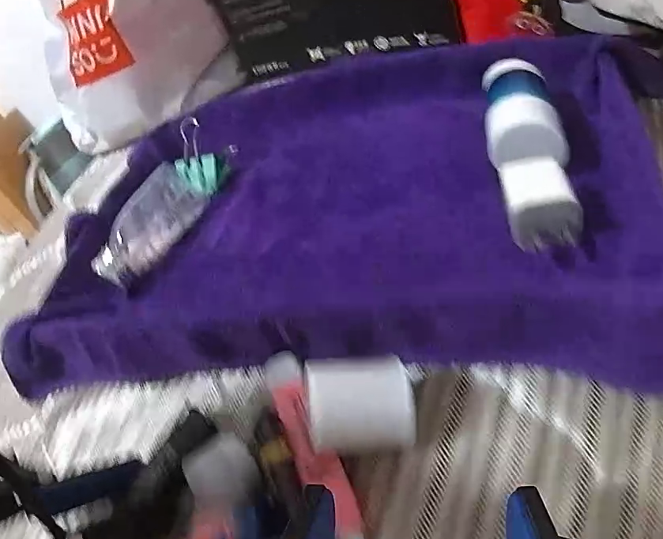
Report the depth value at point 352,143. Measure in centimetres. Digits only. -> 30
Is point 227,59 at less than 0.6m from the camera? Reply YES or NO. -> YES
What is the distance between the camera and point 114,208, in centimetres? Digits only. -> 32
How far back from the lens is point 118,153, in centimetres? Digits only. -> 51
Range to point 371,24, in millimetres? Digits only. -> 367
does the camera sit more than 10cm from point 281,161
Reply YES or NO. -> YES
